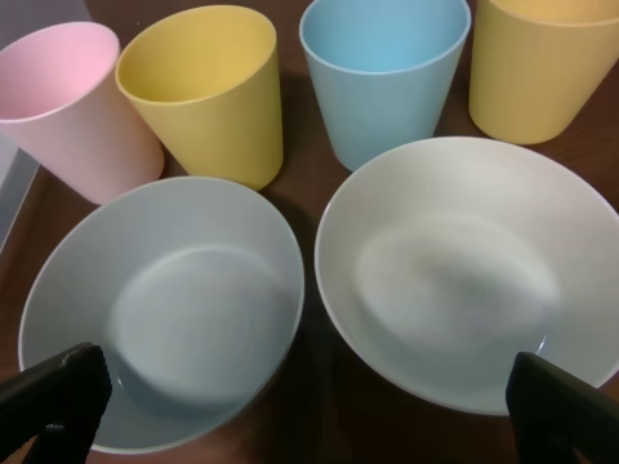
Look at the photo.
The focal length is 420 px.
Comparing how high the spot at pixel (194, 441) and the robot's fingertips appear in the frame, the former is lower.
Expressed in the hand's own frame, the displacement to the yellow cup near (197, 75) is 6.1 centimetres left, 5.3 centimetres up and 18.5 centimetres forward.
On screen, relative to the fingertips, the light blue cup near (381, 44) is higher.
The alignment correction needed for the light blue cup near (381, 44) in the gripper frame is 4.4 centimetres right and 6.9 centimetres up.
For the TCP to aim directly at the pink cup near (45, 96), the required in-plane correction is 15.0 centimetres left and 4.2 centimetres up.
